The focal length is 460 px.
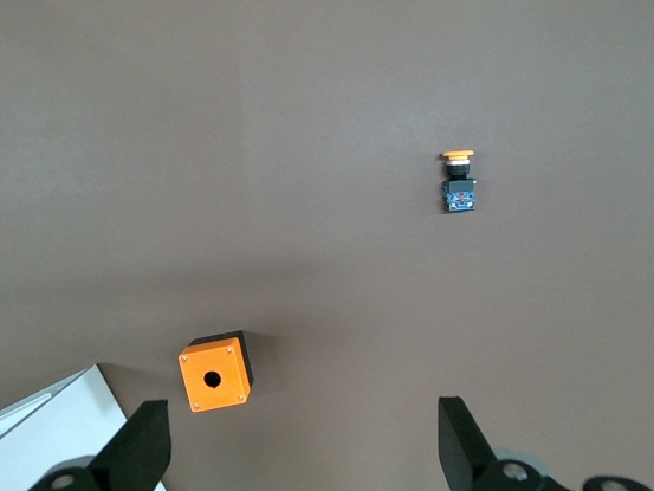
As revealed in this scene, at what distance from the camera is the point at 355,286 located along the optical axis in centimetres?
62.1

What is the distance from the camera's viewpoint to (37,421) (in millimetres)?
490

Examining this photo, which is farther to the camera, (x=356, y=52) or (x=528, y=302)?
(x=528, y=302)

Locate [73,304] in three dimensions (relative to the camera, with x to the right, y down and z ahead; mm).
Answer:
(-347, 81, 630)

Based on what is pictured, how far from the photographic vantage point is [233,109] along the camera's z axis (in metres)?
0.593

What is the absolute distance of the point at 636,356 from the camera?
627 millimetres

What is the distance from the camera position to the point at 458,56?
0.579 meters

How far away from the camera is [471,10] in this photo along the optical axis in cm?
57.1

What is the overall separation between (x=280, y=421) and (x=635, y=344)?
1.661 feet

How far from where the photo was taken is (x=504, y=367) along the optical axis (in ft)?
2.074

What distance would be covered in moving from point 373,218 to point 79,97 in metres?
0.415

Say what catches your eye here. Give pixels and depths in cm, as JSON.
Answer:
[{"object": "cabinet", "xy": [49, 445], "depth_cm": 49.2}, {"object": "orange cube", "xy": [215, 372], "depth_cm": 57.4}]

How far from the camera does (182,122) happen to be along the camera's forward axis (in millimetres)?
597

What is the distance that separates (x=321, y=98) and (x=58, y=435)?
0.502 metres

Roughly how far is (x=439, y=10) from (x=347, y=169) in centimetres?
23.3

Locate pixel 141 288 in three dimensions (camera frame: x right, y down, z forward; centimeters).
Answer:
(-25.2, 5.8, 62.6)

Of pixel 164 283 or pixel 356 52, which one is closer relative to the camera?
pixel 356 52
